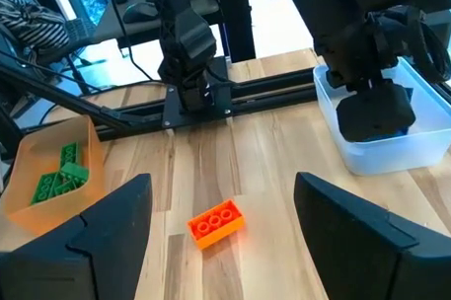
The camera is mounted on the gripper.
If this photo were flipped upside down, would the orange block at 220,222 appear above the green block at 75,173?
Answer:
yes
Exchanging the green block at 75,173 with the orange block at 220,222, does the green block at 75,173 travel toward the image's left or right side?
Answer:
right
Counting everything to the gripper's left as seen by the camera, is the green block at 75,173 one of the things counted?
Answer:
yes
